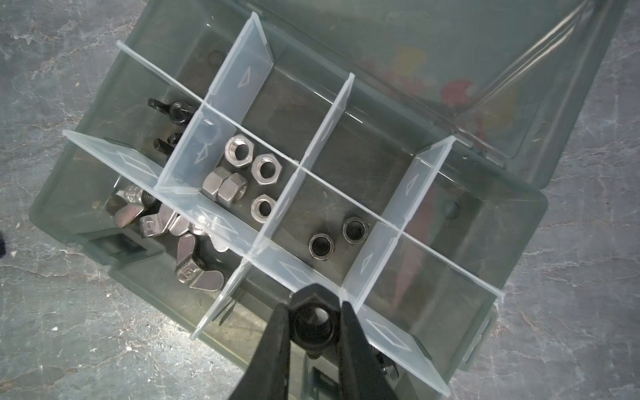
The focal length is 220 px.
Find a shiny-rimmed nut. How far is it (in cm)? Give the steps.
Pixel: (214, 179)
Edge pixels: (206, 196), (223, 167)
Apparent span = sqrt((223 - 206)^2 + (196 - 167)^2) = 34 px
Physical span: about 2.6 cm
Distance = focal length * physical span / apparent span = 220 * 2.6 / 34 = 16.8 cm
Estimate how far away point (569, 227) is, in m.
0.188
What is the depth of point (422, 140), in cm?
16.7
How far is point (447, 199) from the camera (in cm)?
19.1
